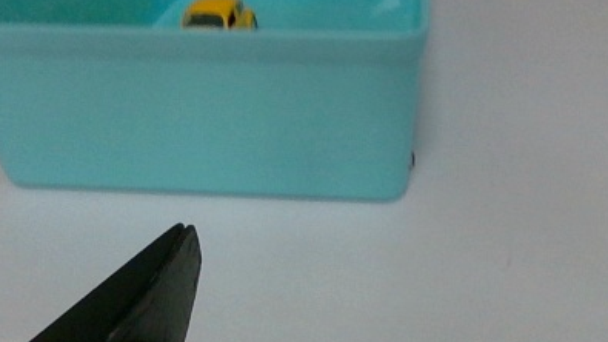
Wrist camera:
Question: What's the sideways correction so the jaws line up with the toy at (x=219, y=10)?
Answer: left: 13.9 cm

Question: Along the approach direction, how far must the gripper still advance to reach the toy at (x=219, y=10)?
Answer: approximately 38.9 cm

